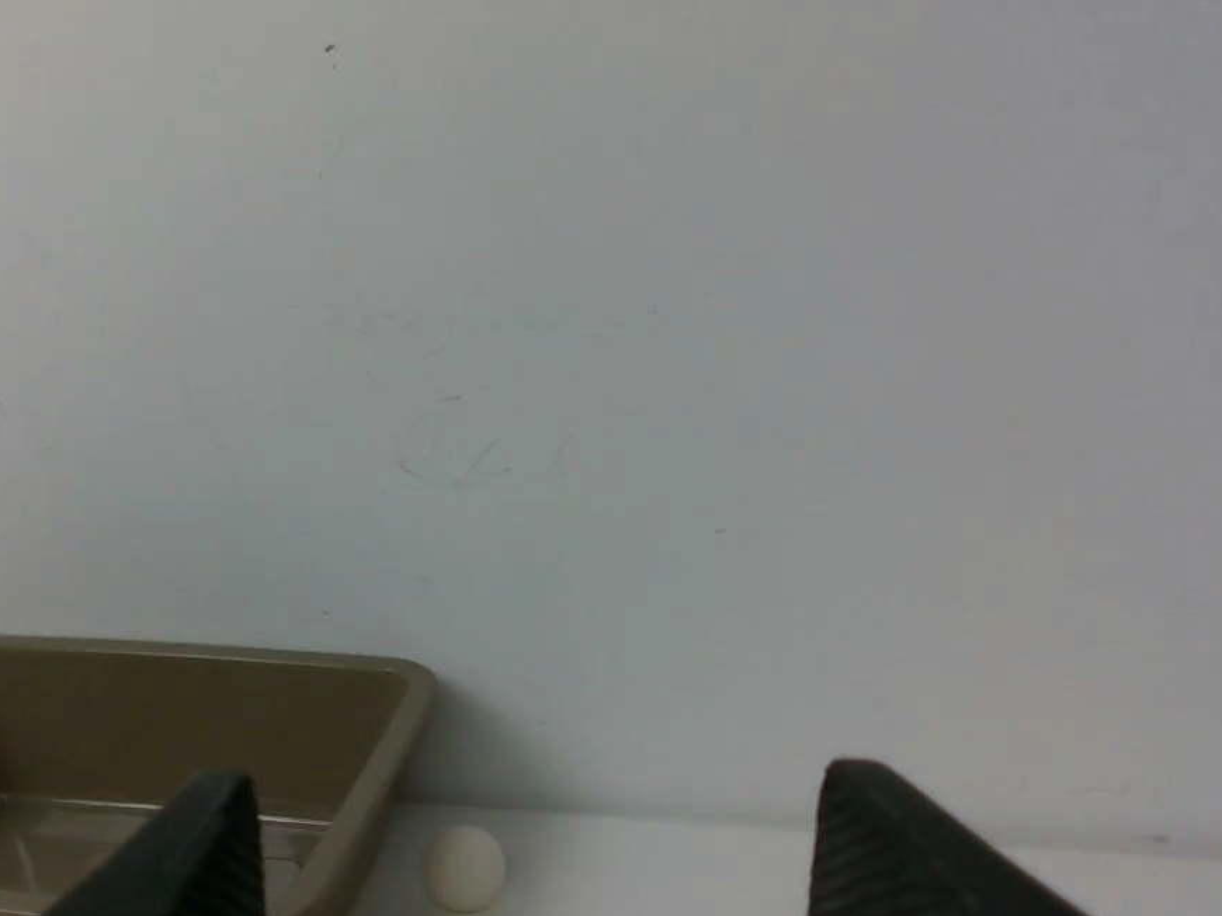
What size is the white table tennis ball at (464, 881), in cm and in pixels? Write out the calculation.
Physical size ≈ 4.0 cm
Opposite edges: (464, 826), (464, 912)
Apparent size = 912 - 826 = 86 px
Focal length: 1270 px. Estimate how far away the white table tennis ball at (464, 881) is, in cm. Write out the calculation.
Distance = focal length · physical size / apparent size = 1270 · 4.0 / 86 = 59.1 cm
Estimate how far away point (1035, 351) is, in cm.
57.2
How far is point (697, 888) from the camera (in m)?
0.638
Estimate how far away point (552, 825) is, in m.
0.695
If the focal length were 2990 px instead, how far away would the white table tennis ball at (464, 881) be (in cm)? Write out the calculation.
Distance = focal length · physical size / apparent size = 2990 · 4.0 / 86 = 139.1 cm
